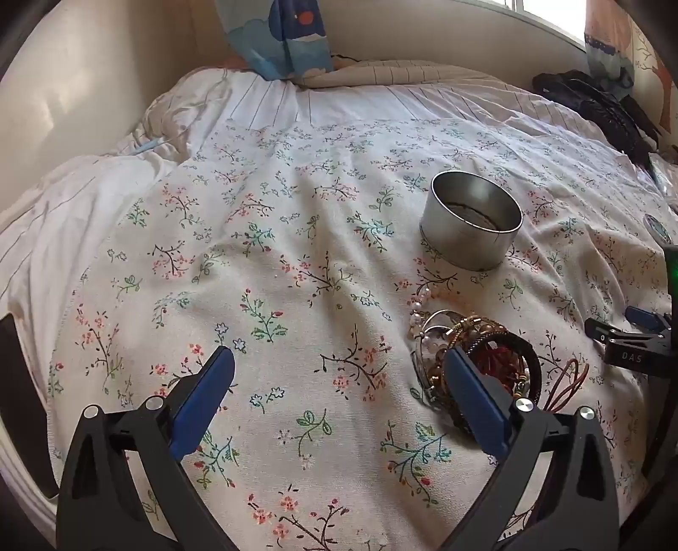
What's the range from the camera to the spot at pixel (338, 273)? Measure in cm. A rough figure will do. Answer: The spot at pixel (338, 273) is at a depth of 21 centimetres.
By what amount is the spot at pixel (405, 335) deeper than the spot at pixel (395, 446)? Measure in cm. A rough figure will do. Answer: Compared with the spot at pixel (395, 446), the spot at pixel (405, 335) is farther from the lens by 6 centimetres.
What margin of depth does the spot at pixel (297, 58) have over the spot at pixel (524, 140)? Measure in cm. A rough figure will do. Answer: The spot at pixel (297, 58) sits deeper in the scene than the spot at pixel (524, 140), by 23 centimetres.
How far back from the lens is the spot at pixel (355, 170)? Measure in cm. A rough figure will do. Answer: The distance from the camera to the spot at pixel (355, 170) comes out to 33 centimetres.
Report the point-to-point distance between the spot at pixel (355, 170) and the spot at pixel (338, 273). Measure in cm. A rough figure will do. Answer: The estimated distance from the spot at pixel (338, 273) to the spot at pixel (355, 170) is 19 centimetres.
